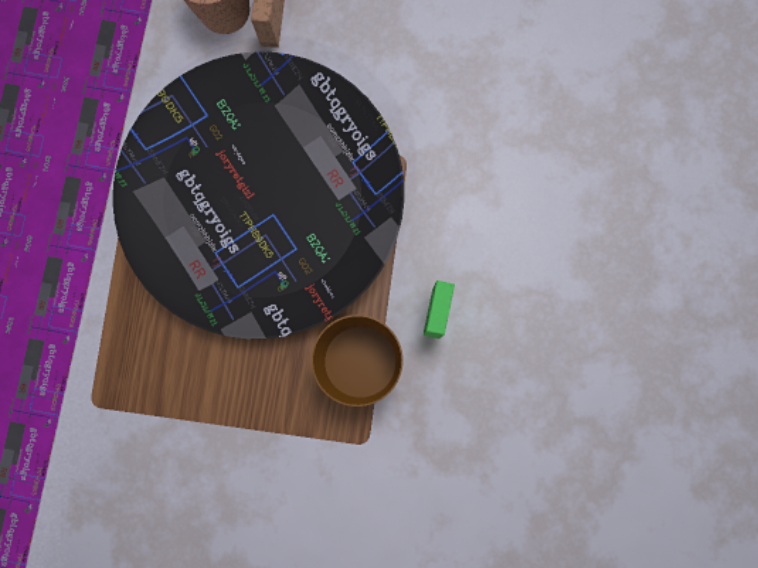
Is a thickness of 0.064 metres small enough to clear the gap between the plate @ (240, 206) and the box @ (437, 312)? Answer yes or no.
No
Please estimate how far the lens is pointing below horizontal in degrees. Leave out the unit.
81
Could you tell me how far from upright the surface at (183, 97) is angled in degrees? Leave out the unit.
63
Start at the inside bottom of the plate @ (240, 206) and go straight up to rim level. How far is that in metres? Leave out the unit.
0.018
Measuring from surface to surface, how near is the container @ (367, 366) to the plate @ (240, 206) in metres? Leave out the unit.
0.011
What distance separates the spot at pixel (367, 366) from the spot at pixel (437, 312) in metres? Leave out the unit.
0.083
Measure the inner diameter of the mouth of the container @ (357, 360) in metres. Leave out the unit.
0.069
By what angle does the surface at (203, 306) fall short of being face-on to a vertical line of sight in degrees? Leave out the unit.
26
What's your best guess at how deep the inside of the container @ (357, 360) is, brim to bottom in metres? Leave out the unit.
0.053
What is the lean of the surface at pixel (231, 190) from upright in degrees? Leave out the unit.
90
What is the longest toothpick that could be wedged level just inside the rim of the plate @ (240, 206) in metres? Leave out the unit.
0.249
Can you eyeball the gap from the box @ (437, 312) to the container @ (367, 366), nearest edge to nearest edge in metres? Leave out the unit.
0.024
